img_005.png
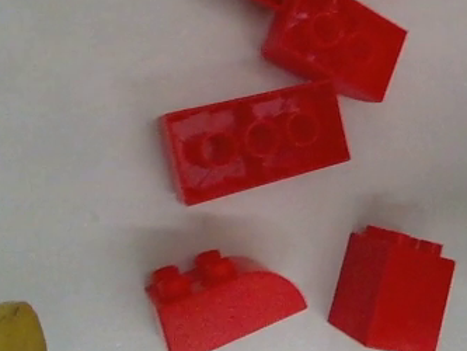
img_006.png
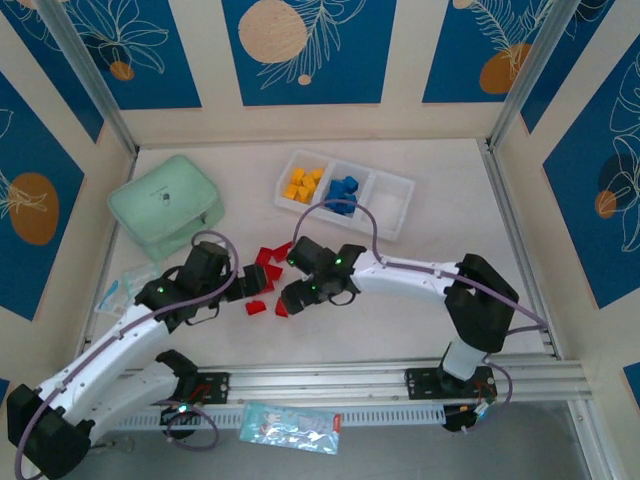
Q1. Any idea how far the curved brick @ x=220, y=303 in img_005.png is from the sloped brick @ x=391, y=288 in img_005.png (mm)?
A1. about 64 mm

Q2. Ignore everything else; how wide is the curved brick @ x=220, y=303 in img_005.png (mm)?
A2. about 38 mm

